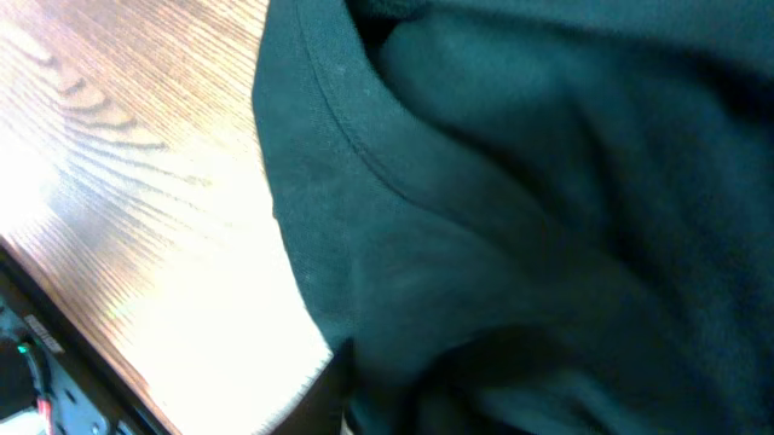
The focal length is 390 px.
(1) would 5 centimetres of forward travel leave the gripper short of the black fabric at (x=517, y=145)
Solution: Yep
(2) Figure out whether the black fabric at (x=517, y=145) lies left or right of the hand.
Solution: I'd say right.
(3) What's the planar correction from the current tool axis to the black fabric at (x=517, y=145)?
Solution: The gripper should go 5.3 centimetres to the right and 3.2 centimetres up.
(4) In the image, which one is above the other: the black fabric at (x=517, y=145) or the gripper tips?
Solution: The black fabric at (x=517, y=145) appears above the gripper tips in the image.
